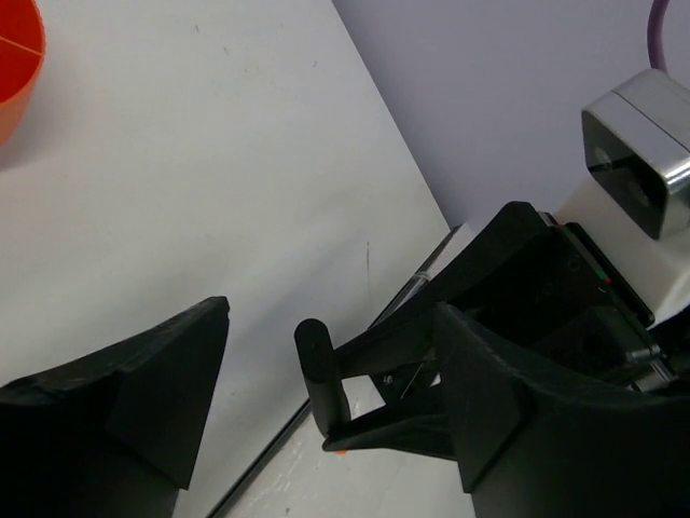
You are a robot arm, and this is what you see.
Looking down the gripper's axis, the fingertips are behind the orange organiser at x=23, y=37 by 19.5 cm.
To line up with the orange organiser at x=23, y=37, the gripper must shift left.
